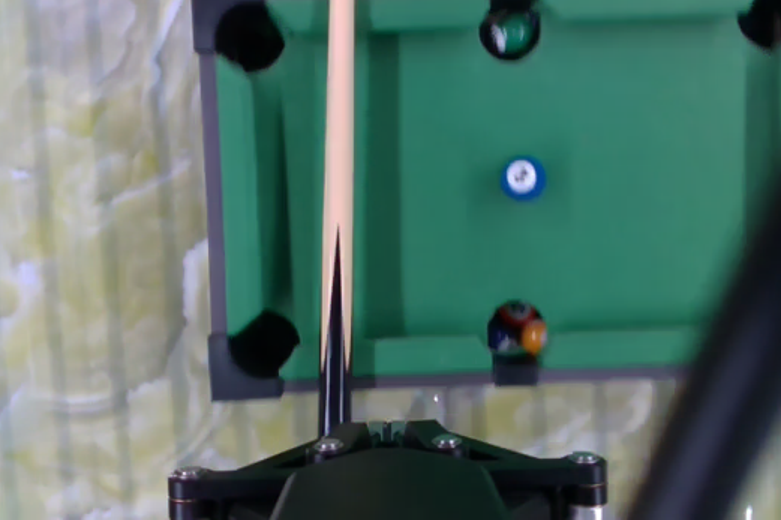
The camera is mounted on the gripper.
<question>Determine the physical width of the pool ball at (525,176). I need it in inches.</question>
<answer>0.9 in</answer>
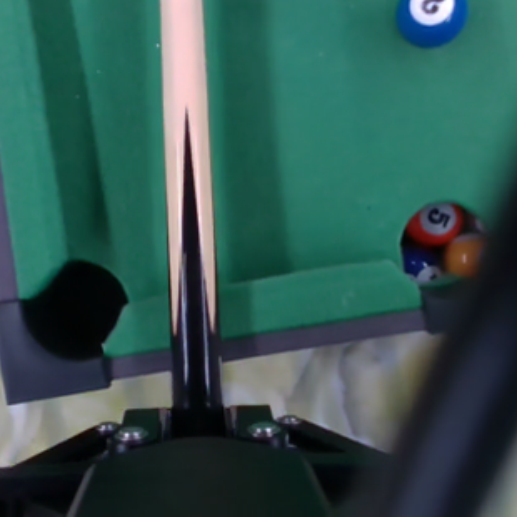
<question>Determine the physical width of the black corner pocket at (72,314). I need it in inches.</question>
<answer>1.5 in</answer>
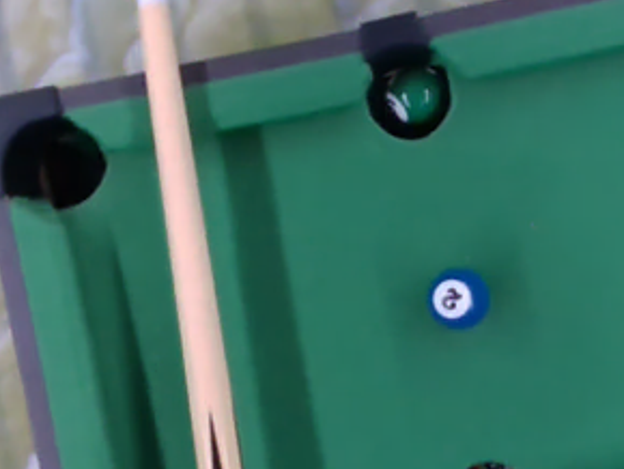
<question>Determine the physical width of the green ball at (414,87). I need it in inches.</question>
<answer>0.9 in</answer>
